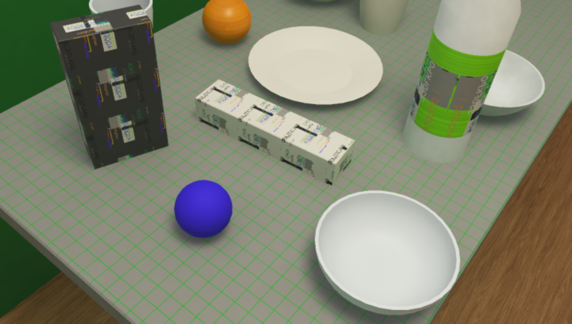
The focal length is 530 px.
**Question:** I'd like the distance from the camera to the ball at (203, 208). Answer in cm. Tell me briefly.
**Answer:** Roughly 49.2 cm from the viewpoint.

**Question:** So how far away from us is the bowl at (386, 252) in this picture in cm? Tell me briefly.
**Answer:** 52.6 cm.

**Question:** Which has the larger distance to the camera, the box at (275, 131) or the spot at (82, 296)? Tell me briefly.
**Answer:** The spot at (82, 296) is the more distant one.

